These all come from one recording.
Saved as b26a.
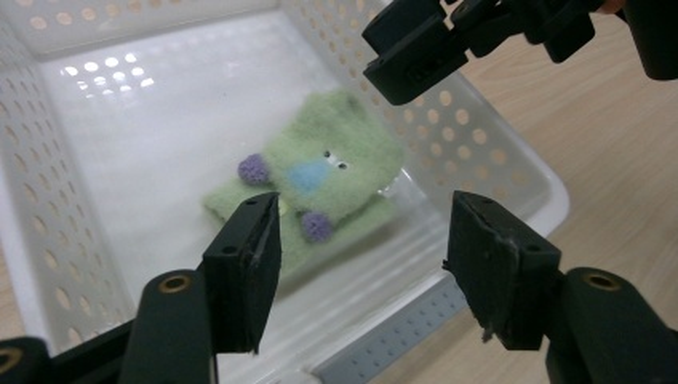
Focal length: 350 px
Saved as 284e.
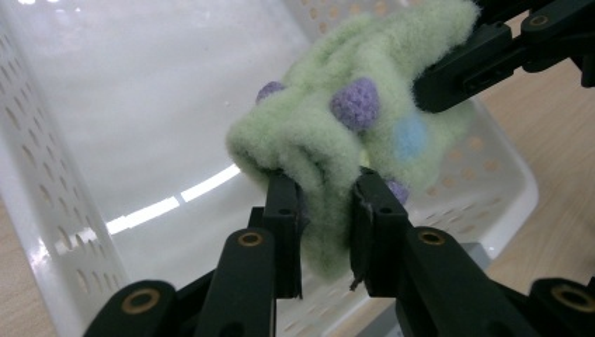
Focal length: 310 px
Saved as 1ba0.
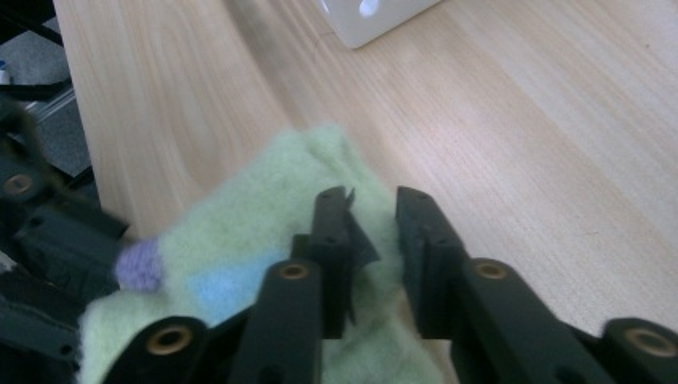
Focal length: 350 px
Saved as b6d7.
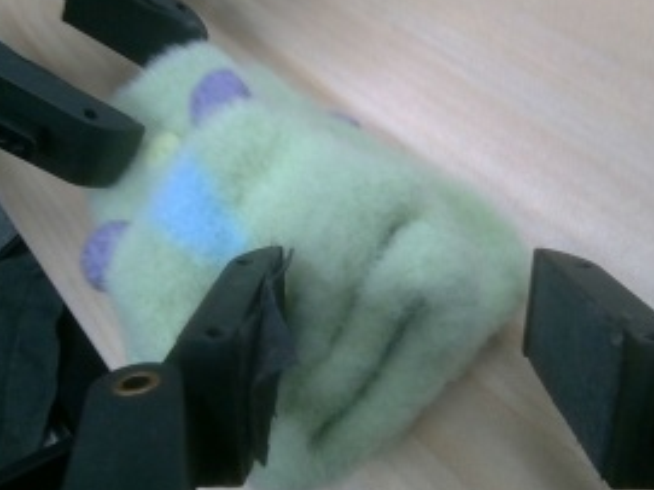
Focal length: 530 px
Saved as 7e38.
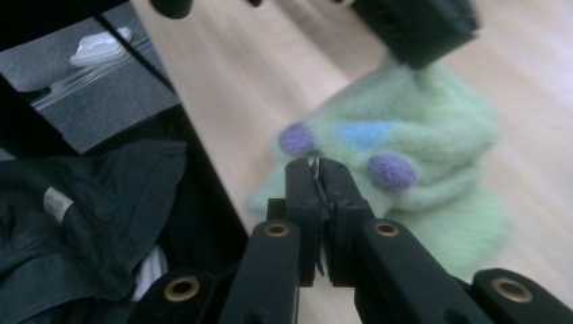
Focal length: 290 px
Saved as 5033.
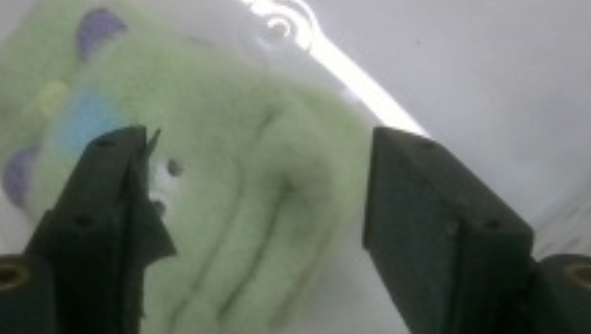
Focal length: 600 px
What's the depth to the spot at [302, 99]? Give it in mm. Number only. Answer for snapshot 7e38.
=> 194
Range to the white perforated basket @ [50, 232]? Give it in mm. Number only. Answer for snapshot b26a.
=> 135
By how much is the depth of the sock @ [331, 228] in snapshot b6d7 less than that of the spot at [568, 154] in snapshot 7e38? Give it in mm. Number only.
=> 62
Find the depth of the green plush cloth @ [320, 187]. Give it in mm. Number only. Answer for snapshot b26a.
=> 183
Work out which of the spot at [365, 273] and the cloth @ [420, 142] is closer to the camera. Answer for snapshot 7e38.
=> spot at [365, 273]
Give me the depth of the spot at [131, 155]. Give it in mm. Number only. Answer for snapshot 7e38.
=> 300
